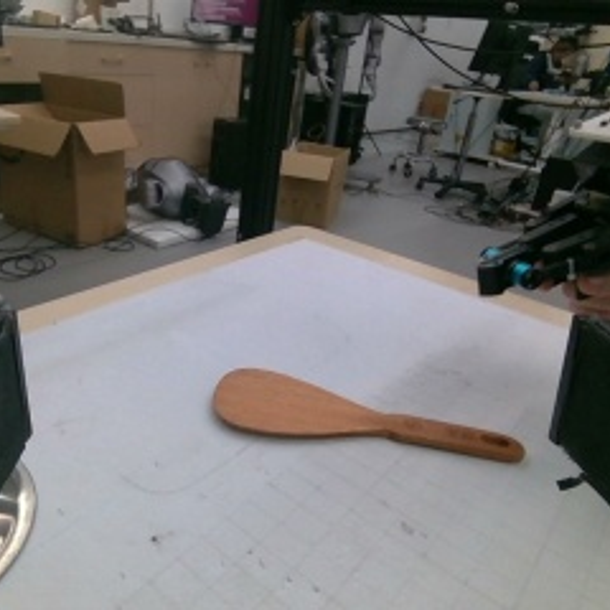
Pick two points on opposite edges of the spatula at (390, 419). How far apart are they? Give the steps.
True size ≈ 21.4 cm
Endpoints: (214, 394), (503, 435)
Apparent size = √((503 - 214)² + (435 - 394)²) = 292 px
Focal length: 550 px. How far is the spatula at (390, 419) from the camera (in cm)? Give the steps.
Distance from the camera = focal length · true size / apparent size = 550 · 21.4 / 292 = 40.3 cm
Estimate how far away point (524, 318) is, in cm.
61.5
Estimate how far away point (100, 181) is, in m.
2.25
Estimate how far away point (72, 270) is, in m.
2.07
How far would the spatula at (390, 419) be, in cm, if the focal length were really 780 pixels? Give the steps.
Distance from the camera = focal length · true size / apparent size = 780 · 21.4 / 292 = 57.2 cm
